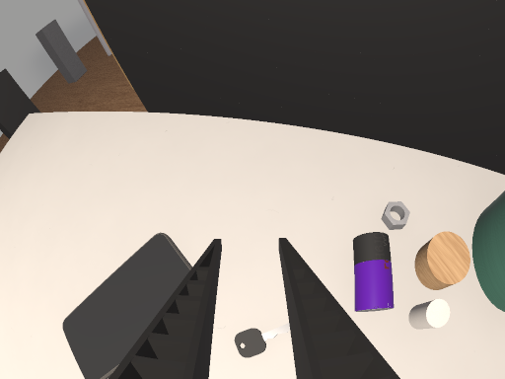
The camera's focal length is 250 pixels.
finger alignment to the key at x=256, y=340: Right by 0.4 centimeters and down by 7.9 centimeters.
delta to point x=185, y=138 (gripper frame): Left by 6.9 centimeters, up by 2.3 centimeters and forward by 16.4 centimeters.
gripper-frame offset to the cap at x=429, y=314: Right by 10.7 centimeters, down by 4.2 centimeters and back by 2.8 centimeters.
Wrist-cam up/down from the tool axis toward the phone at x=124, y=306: Down.
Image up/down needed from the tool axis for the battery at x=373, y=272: Down.
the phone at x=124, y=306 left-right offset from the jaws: Left by 10.1 centimeters.
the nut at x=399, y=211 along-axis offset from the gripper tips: 5.1 centimeters.
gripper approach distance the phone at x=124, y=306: 2.1 centimeters.
